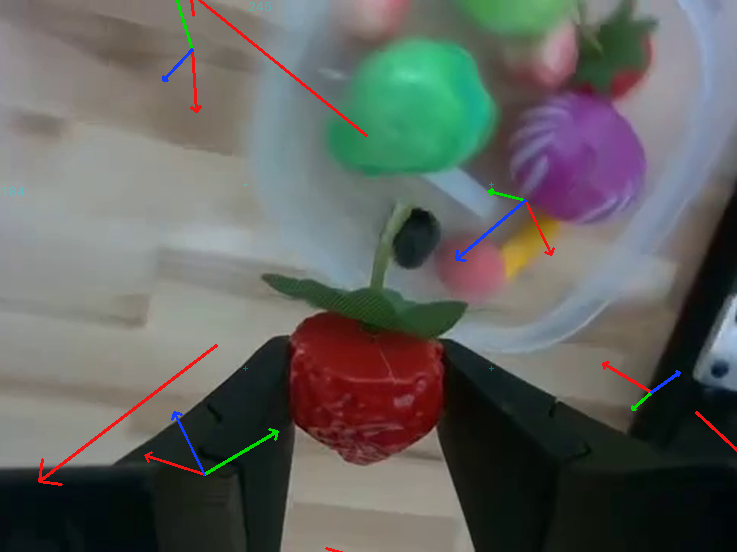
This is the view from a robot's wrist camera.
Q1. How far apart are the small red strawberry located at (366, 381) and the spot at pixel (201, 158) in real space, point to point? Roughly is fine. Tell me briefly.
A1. Looks like 16 centimetres.

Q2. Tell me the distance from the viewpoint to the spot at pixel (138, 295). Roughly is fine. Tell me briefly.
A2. It's about 23 centimetres away.

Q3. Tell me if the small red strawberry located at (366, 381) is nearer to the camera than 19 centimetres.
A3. yes

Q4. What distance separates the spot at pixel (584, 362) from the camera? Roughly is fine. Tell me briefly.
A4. 29 centimetres, roughly.

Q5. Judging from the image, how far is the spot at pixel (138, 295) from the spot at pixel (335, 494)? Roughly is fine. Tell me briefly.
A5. Best guess: 16 centimetres.

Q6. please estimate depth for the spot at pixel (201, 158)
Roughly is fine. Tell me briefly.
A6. Somewhere near 22 centimetres.

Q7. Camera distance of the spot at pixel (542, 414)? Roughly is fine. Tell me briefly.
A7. Somewhere near 7 centimetres.

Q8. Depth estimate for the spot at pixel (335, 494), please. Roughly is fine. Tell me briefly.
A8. Maybe 28 centimetres.

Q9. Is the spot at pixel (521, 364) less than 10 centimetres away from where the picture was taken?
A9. no

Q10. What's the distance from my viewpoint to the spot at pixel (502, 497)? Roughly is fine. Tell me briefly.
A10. Maybe 8 centimetres.

